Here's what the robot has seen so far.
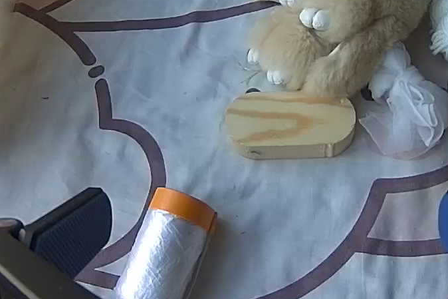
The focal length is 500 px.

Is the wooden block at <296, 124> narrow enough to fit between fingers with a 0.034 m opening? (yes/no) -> no
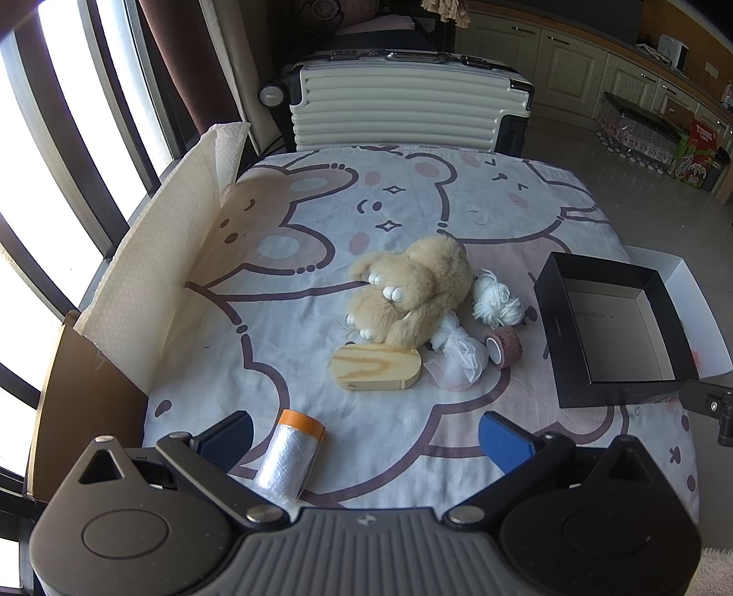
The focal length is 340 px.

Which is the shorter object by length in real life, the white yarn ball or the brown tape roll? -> the brown tape roll
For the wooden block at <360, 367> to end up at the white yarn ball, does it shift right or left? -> right
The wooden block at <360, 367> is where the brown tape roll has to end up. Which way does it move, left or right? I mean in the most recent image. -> left
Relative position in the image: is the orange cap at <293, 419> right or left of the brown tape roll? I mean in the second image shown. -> left
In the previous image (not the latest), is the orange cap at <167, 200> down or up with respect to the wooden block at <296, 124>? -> down
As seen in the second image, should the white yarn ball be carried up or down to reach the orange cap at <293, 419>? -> down
